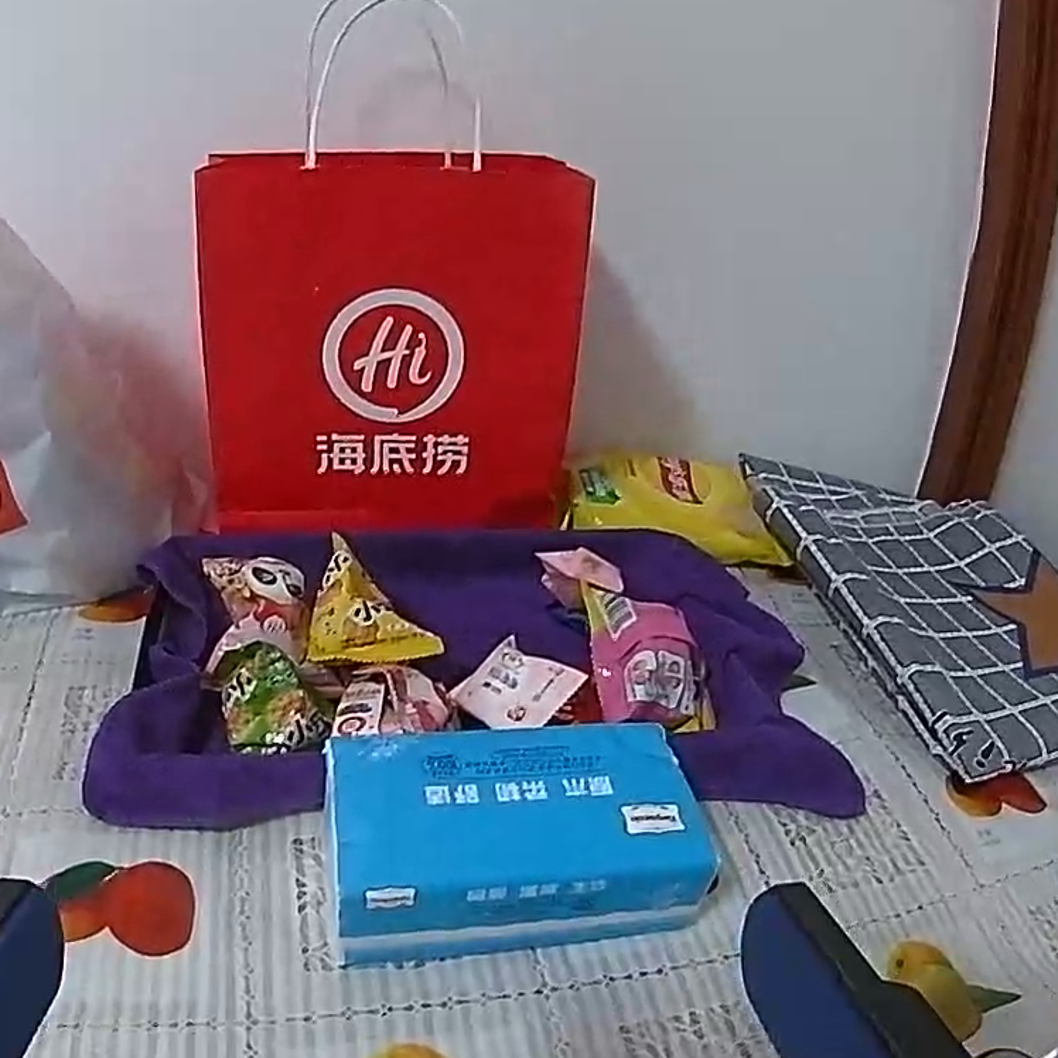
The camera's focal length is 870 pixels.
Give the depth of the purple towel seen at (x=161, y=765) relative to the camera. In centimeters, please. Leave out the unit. 38.5
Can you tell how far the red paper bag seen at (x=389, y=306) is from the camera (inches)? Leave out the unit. 18.8
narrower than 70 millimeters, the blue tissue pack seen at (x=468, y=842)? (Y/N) N.
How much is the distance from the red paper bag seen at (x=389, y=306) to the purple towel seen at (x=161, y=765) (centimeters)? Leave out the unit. 28.8
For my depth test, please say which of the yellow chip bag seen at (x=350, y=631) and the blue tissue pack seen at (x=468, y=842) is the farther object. yellow chip bag
